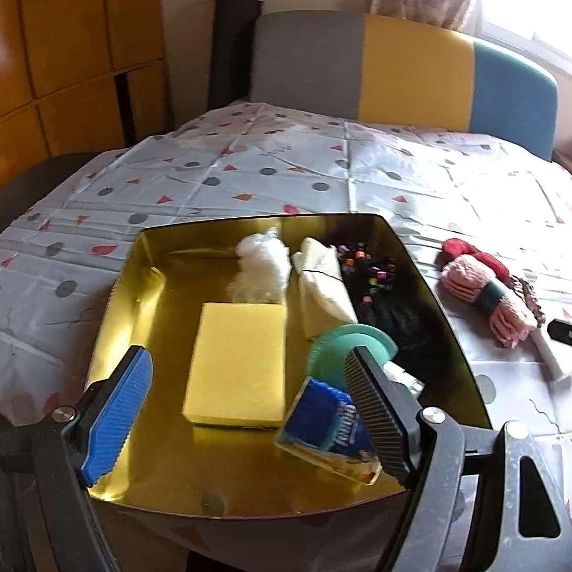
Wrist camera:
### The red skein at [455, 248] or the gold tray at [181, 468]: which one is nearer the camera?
The gold tray, by the look of it.

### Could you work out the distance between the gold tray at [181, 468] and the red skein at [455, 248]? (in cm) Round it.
~38 cm

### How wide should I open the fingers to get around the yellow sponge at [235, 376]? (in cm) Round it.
My estimate is 7 cm.

